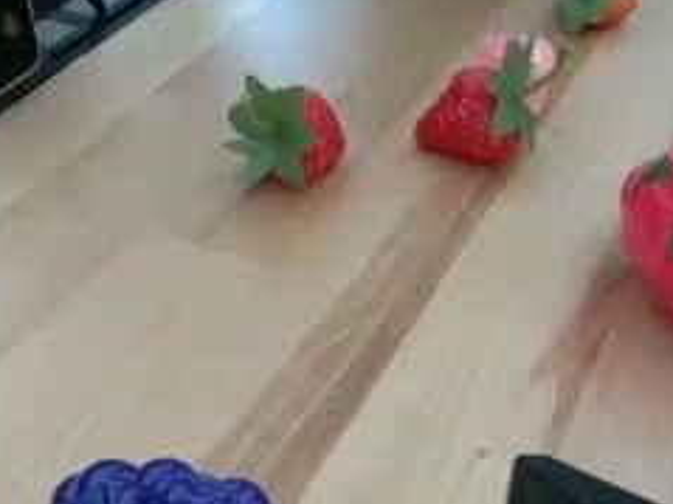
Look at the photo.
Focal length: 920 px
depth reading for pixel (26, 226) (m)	0.286
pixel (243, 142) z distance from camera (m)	0.302
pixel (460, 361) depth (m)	0.254
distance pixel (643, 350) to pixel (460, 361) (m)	0.049
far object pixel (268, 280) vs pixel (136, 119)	pixel (136, 119)
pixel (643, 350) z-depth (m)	0.263
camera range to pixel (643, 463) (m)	0.231
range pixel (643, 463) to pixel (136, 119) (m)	0.211
